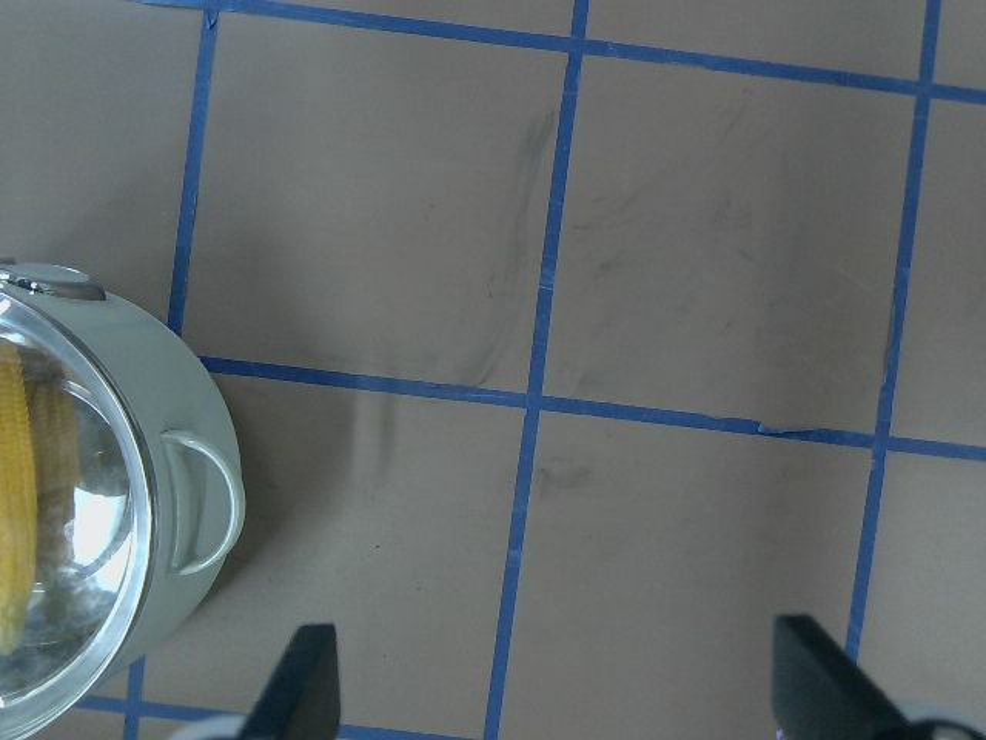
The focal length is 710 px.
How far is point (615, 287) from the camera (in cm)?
48.0
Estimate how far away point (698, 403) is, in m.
0.483
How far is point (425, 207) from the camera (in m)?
0.477
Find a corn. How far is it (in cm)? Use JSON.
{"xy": [19, 486], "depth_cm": 40.2}
